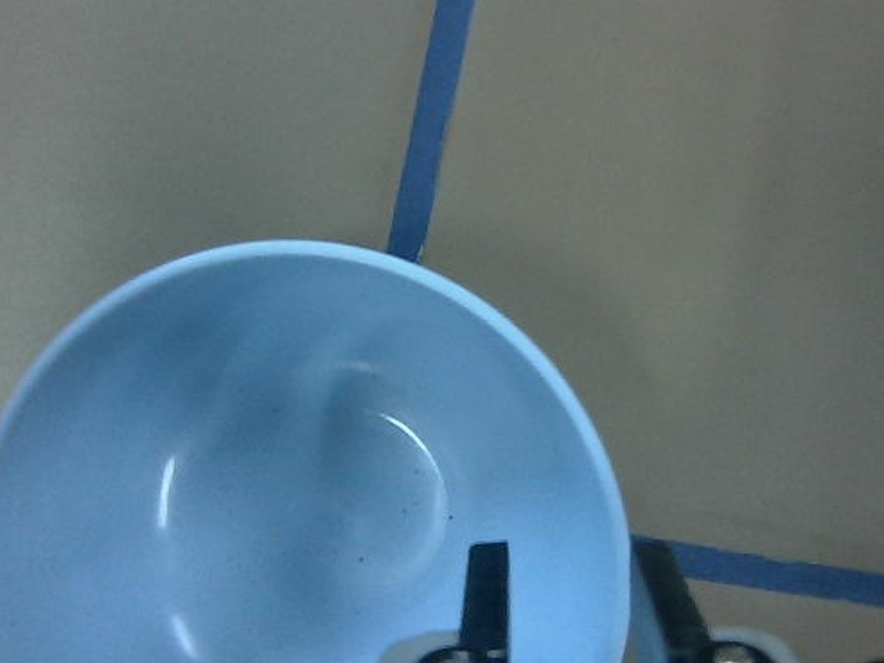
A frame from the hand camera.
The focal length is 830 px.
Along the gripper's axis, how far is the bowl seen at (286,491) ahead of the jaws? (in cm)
~5.2 centimeters
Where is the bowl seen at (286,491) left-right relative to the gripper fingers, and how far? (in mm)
Left: 68 millimeters
